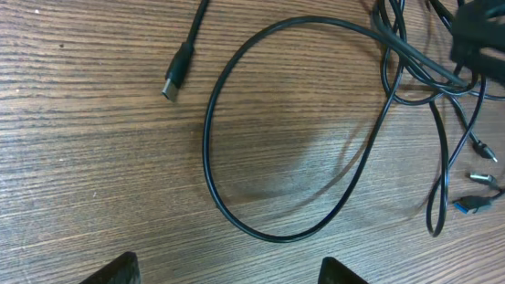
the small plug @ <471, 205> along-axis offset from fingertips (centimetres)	15
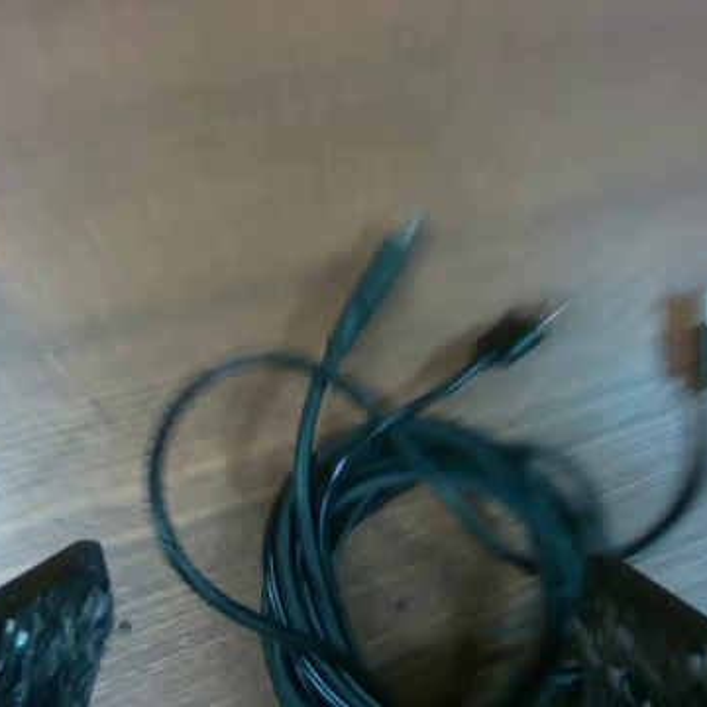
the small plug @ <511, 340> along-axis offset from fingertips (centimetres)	12
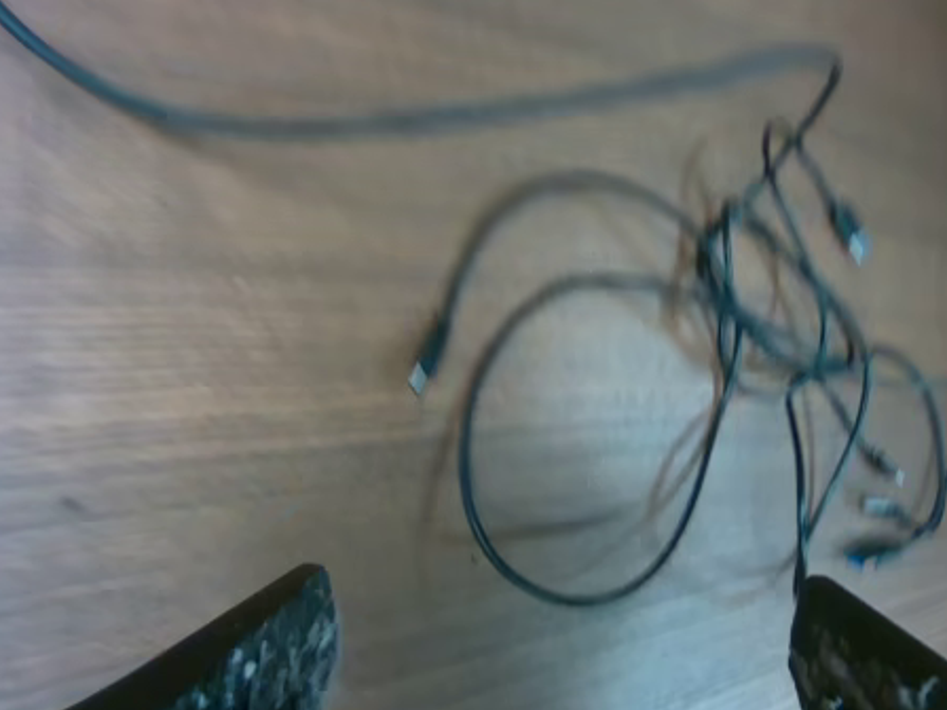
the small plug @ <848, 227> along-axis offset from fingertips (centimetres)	32
